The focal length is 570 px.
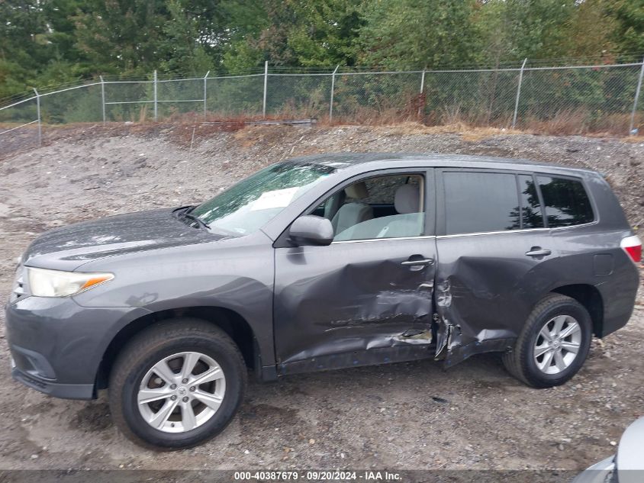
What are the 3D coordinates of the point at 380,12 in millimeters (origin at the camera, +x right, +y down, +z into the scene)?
(1874, -7352, 18236)

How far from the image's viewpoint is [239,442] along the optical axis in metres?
3.64

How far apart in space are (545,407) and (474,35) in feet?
46.3

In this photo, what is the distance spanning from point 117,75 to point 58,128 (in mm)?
9450

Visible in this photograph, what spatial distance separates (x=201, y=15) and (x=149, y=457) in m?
30.6

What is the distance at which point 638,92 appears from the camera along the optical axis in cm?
1299

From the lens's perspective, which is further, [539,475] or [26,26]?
[26,26]

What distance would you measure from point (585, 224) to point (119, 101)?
1865 cm

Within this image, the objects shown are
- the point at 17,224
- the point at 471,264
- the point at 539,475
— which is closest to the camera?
the point at 539,475

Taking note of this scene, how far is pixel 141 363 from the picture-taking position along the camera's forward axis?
329 cm

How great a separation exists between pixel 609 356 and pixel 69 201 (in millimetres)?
11765

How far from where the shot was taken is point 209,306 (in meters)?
3.44

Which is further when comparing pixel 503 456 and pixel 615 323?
pixel 615 323

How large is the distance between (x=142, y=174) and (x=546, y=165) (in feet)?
42.8

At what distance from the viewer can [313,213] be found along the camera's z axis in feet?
13.3

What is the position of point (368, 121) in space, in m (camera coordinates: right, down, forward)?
(1.32, -3.42, 16.19)

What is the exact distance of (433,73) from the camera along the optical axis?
51.7 ft

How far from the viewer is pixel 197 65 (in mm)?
27574

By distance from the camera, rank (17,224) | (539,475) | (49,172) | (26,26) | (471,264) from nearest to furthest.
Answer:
(539,475)
(471,264)
(17,224)
(49,172)
(26,26)

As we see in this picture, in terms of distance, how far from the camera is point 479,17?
1685 centimetres

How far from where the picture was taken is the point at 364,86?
1664 centimetres

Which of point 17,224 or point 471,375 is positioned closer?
point 471,375

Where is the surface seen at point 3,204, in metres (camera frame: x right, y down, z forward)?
(-6.92, -0.80, 12.32)
